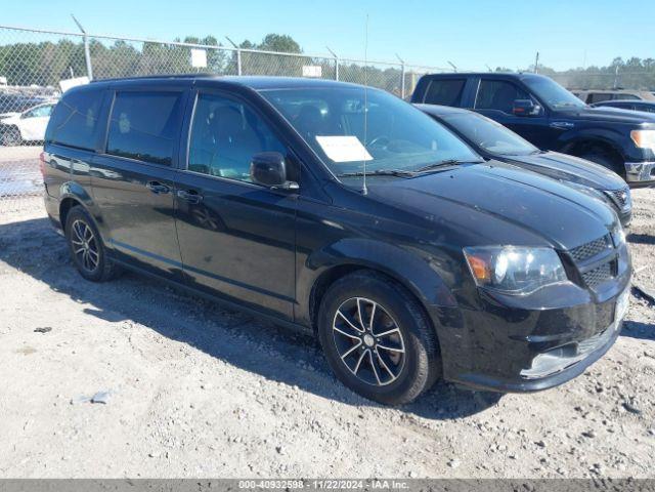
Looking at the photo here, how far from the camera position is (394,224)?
2.94 m

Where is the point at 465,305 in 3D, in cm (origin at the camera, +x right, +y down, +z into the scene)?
(69, 30, 274)

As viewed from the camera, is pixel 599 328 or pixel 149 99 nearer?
pixel 599 328

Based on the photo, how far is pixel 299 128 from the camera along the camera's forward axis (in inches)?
136

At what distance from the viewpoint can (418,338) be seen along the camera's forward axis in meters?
2.91

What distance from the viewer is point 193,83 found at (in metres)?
4.05

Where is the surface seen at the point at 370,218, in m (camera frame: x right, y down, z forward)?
(0.24, -0.15, 3.02)

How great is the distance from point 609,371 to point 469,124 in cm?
394

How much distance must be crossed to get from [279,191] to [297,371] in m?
1.19

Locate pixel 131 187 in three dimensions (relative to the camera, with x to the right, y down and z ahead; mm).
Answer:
(-1580, -474, 4383)

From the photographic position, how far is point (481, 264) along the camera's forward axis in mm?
2695

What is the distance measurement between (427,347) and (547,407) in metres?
0.88

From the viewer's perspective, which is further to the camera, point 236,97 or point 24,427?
point 236,97

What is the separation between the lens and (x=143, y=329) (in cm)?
426

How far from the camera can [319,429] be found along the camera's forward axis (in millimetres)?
3004

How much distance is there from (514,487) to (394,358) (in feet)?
2.93

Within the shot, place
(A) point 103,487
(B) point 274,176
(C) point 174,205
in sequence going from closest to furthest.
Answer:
1. (A) point 103,487
2. (B) point 274,176
3. (C) point 174,205

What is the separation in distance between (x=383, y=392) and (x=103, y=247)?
10.3 feet

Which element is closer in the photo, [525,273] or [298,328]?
[525,273]

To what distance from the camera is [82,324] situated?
437cm

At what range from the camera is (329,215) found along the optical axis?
3.17 meters

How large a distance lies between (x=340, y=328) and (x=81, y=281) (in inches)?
130

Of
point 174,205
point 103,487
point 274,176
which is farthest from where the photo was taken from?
point 174,205
